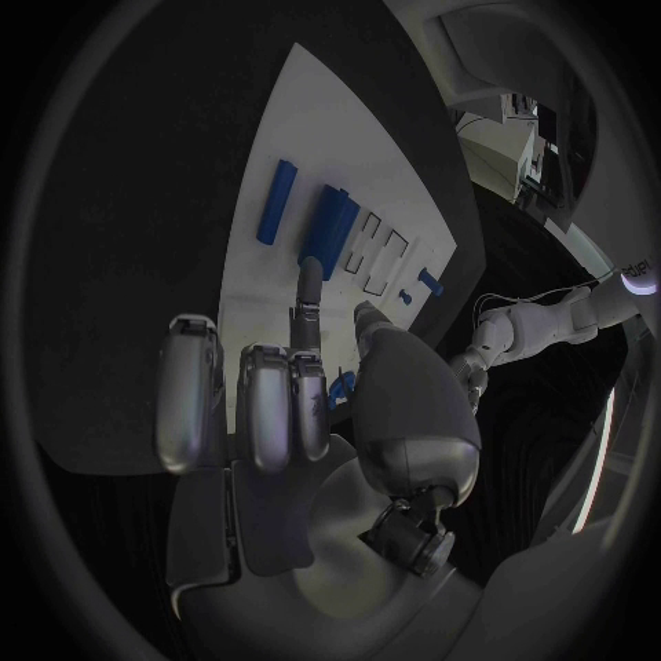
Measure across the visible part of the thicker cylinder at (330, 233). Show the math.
Real span ≈ 3.0 cm
Edge pixels: (309, 224), (344, 239)
Span in pixels = sqrt((344 - 309)^2 + (239 - 224)^2) = 38 px
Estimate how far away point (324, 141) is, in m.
0.118
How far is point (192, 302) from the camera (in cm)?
13.5
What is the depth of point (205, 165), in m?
0.091
